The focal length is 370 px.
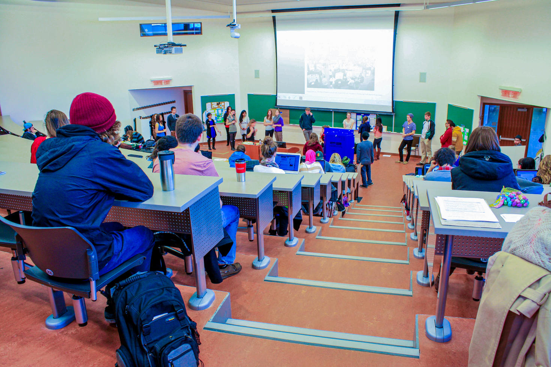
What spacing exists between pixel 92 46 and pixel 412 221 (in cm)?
960

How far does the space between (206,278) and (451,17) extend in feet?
35.4

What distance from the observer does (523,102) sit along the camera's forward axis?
25.2ft

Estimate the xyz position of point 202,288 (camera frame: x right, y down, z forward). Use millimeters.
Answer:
(-455, 658, 2352)

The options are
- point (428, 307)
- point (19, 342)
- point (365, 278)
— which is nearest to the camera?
point (19, 342)

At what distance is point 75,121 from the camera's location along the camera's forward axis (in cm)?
191

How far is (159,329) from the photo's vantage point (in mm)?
1688

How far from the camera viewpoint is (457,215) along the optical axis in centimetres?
196

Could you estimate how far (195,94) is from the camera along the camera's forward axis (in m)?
12.8

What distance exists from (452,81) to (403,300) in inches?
380

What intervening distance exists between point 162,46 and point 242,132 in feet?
19.3

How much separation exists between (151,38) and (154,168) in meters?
10.0

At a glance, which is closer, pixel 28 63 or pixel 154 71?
pixel 28 63

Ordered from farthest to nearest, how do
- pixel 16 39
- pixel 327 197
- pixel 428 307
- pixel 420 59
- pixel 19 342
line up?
pixel 420 59
pixel 16 39
pixel 327 197
pixel 428 307
pixel 19 342

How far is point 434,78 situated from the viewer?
11.1m

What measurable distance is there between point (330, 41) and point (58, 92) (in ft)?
26.6

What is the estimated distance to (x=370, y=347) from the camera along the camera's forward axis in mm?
2014

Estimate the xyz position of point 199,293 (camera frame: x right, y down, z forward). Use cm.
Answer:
(-47, 69, 234)

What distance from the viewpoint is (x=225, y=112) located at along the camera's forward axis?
42.2 feet

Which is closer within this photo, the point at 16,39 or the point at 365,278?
the point at 365,278

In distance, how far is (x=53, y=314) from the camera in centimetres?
222

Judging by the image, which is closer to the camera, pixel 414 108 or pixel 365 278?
pixel 365 278

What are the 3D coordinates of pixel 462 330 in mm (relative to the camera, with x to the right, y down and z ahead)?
(1021, 804, 2043)
